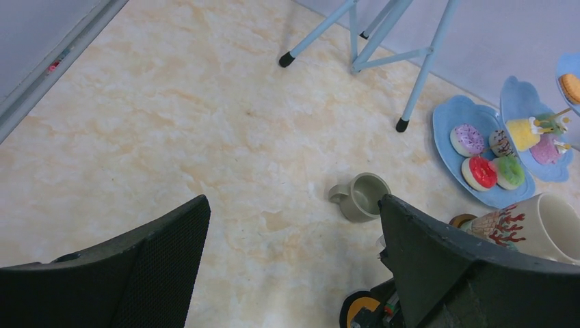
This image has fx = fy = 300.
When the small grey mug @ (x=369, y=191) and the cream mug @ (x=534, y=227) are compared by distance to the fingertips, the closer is the small grey mug.
